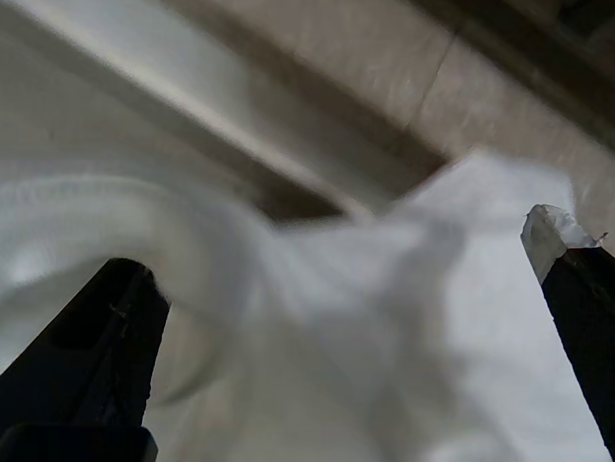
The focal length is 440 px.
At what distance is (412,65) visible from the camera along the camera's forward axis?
1.020 feet

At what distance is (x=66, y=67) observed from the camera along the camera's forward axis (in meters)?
0.509

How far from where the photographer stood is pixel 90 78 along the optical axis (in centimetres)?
50.6

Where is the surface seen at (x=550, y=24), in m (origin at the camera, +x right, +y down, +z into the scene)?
(0.159, -0.136, 0.282)

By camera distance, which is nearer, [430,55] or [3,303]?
[430,55]

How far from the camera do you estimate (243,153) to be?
49.6 centimetres

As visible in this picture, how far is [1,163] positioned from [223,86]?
0.886 ft

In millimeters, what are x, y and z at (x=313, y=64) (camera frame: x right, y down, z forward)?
(4, -111, 295)

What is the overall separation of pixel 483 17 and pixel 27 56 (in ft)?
1.612

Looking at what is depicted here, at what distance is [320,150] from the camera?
41.4 cm

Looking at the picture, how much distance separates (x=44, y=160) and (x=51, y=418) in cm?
51.0

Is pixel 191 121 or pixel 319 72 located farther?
pixel 191 121

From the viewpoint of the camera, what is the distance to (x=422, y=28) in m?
0.318

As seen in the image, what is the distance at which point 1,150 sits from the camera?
1.580 feet

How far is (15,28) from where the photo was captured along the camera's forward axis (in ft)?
1.604

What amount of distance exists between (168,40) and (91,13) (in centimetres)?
9.5

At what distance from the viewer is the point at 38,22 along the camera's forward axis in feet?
1.518

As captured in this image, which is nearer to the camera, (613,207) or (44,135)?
(613,207)

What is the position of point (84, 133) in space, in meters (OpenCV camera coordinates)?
(-0.255, -0.111, 0.507)

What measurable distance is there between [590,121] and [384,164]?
0.520ft

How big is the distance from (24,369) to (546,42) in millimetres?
336
